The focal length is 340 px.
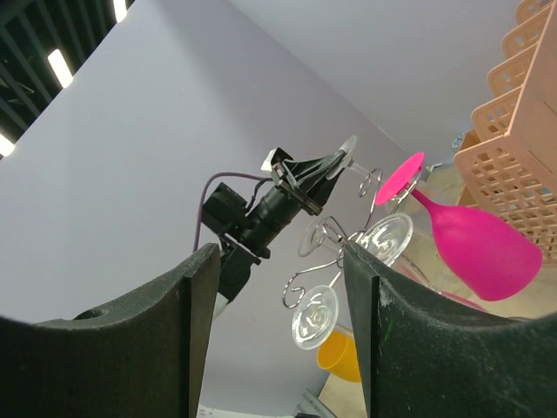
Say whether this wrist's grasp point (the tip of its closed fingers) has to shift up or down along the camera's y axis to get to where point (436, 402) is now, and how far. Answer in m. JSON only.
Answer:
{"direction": "down", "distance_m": 0.021}

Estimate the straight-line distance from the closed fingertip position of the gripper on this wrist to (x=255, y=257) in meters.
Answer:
0.374

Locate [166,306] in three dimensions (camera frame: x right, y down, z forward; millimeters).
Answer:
(-29, 23, 83)

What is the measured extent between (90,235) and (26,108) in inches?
96.67

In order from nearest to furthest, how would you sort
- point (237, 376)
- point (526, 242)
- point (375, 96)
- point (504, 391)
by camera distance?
1. point (504, 391)
2. point (526, 242)
3. point (237, 376)
4. point (375, 96)

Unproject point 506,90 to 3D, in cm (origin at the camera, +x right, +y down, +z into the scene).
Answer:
(32.9, -18.3, 50.0)

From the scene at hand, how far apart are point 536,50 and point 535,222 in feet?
0.733

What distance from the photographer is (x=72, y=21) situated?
2381 mm

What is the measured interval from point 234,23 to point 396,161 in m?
0.601

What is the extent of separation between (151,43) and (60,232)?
0.498 meters

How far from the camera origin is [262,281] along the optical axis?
2.856 ft

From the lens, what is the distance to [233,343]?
835mm

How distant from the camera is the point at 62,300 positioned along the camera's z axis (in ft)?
2.456

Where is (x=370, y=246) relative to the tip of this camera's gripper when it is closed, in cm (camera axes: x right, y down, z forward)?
(8.4, 1.6, 18.2)

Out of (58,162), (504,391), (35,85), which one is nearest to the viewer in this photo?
(504,391)

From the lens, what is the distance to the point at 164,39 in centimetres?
84.2

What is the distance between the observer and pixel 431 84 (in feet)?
2.574

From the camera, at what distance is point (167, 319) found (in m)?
0.083

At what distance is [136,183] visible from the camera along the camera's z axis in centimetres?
81.1

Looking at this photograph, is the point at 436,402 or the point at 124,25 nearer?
the point at 436,402

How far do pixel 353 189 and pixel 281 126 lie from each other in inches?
10.62

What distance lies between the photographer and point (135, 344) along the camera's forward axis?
0.065 m

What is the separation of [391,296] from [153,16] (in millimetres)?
968

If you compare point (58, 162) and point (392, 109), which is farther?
point (392, 109)

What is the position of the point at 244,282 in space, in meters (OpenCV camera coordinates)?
(-0.060, 0.103, 0.509)

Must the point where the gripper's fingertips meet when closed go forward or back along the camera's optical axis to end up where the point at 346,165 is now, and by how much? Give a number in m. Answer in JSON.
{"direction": "forward", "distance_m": 0.314}
